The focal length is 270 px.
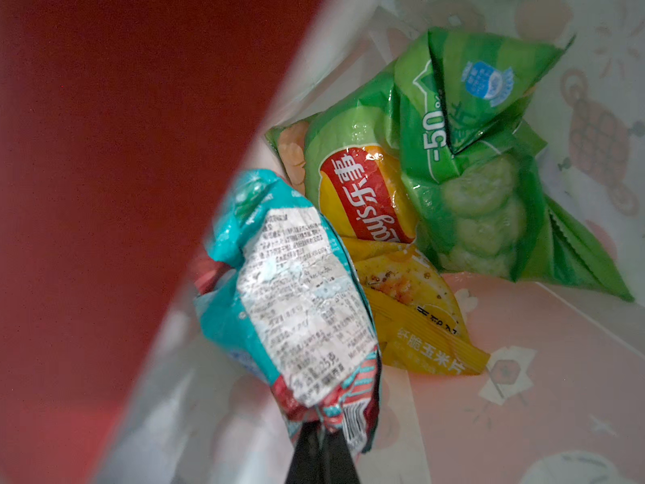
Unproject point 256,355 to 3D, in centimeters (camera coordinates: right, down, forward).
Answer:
(-1.9, 3.1, 7.7)

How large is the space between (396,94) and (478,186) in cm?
6.3

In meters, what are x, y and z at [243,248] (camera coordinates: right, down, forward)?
(-0.029, 0.003, 0.098)

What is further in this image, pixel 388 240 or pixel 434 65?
pixel 388 240

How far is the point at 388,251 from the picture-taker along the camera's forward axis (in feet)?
0.553

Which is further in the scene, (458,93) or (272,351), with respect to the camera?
(458,93)

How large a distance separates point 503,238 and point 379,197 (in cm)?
7.2

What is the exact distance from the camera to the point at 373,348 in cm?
8.5

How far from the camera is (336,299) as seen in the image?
8.9cm

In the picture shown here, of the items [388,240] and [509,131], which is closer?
[509,131]

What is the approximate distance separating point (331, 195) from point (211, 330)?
0.109m

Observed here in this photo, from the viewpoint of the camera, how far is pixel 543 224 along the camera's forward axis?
14.3 cm

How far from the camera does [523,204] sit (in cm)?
14.7

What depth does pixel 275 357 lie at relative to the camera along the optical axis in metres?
0.076

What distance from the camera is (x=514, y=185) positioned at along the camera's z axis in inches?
5.67

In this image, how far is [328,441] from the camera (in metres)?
0.065

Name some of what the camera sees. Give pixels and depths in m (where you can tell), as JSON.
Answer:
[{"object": "yellow bag", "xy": [416, 319]}, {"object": "crinkled teal packet", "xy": [294, 293], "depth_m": 0.087}]

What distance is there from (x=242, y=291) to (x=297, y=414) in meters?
0.037
